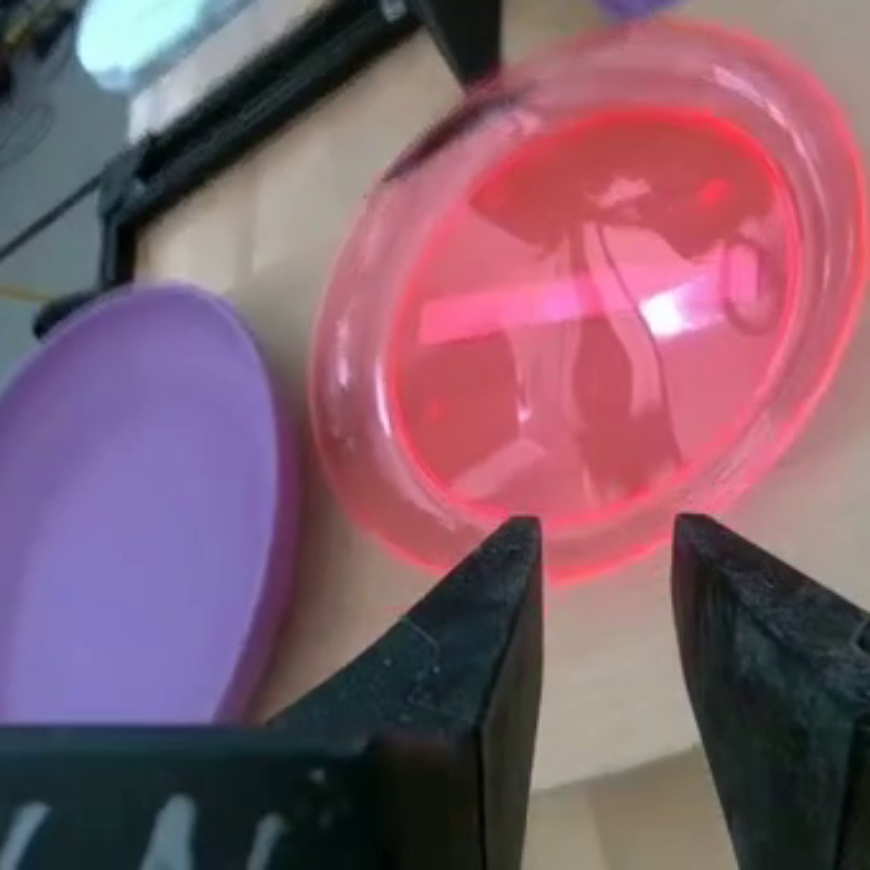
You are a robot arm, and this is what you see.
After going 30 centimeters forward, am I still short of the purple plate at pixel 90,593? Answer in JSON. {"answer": false}
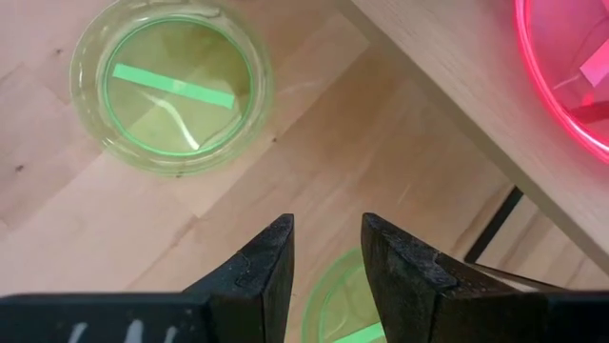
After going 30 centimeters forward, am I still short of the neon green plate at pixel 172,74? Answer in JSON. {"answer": false}
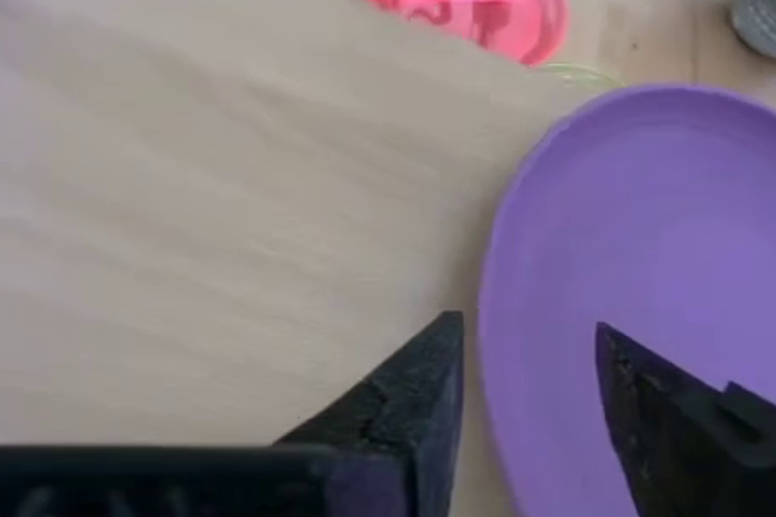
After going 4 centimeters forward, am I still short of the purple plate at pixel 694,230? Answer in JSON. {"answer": true}
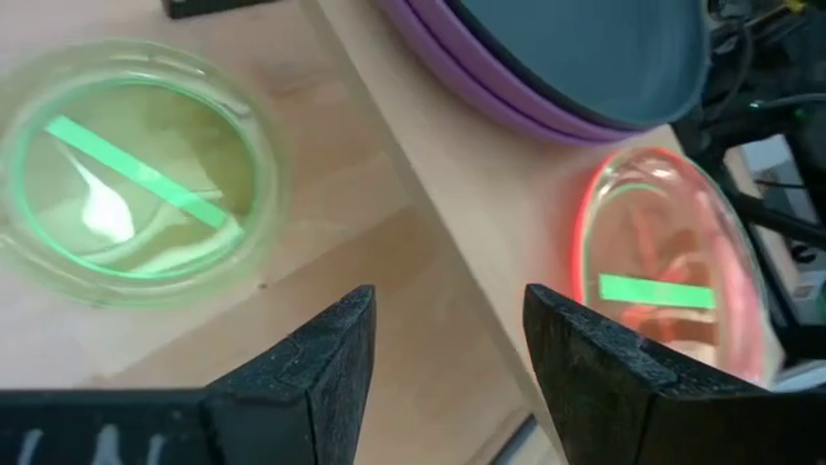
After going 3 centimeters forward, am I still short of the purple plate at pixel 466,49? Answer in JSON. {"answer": true}
